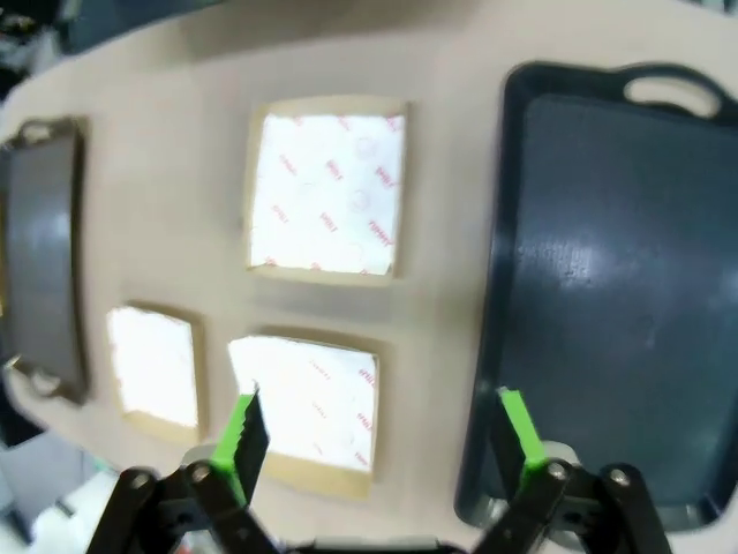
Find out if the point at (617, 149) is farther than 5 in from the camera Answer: Yes
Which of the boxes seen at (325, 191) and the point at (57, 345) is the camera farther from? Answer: The point at (57, 345)
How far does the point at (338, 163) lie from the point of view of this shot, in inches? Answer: 13.4 in
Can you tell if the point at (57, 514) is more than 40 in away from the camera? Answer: No
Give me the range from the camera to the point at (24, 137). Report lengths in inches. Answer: 18.3 in
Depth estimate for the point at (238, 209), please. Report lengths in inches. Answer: 14.7 in
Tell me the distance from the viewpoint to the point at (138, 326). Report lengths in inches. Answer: 16.4 in
